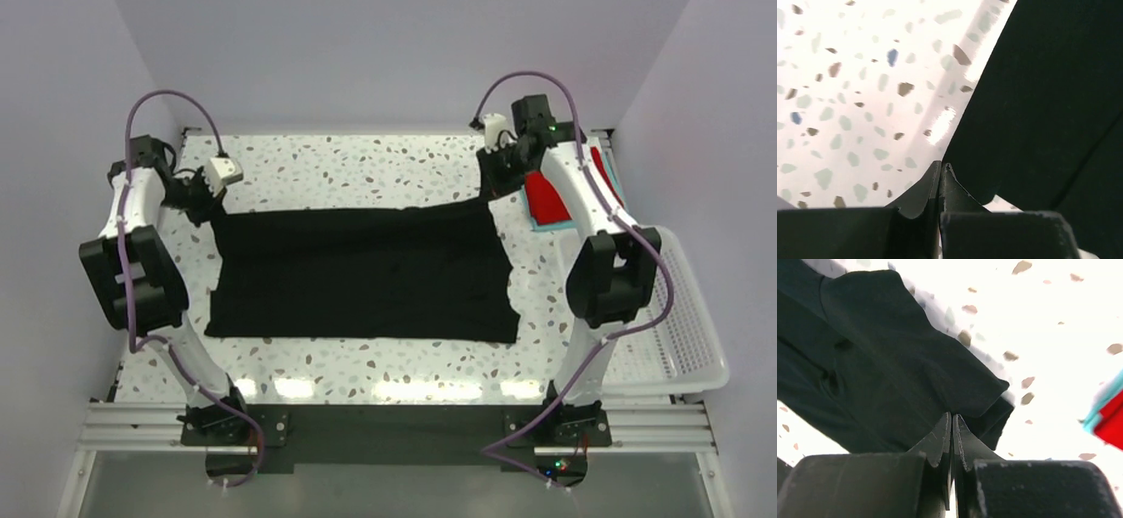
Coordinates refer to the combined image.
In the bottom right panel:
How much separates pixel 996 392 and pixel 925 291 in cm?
15.5

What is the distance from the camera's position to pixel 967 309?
0.261 m

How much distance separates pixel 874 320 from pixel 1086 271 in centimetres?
23.0

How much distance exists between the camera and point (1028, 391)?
0.277 m

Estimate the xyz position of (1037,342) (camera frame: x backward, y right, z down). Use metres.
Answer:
(-0.256, 0.101, -0.060)

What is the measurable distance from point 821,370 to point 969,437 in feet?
1.043

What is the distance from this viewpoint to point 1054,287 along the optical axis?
0.234m

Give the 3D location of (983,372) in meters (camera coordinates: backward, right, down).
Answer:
(-0.226, 0.031, -0.021)

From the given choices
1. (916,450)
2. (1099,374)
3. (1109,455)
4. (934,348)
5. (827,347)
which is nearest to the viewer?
(916,450)

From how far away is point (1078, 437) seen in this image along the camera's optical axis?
0.282 metres

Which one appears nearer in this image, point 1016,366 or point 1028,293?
point 1028,293

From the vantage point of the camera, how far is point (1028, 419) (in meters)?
0.289

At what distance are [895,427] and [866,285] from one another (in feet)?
0.663

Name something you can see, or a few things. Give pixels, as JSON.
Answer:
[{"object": "black t-shirt", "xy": [885, 367]}]

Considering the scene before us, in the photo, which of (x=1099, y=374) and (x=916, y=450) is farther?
(x=1099, y=374)

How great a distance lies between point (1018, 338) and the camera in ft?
0.849

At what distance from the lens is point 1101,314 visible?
0.233 m

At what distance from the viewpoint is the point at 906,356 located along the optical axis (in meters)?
0.211
